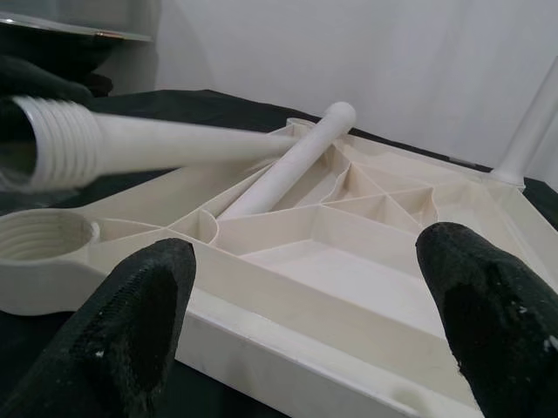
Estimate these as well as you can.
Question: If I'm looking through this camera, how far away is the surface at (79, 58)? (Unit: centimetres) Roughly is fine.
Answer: About 78 cm

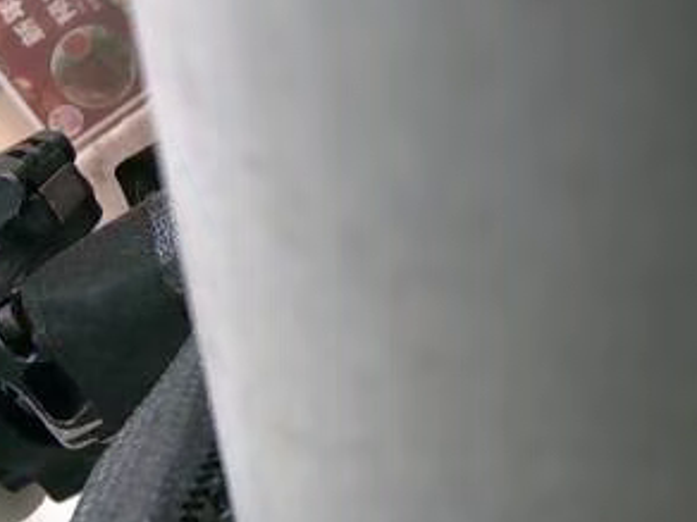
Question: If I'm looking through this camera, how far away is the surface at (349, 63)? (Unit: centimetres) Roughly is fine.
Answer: About 4 cm

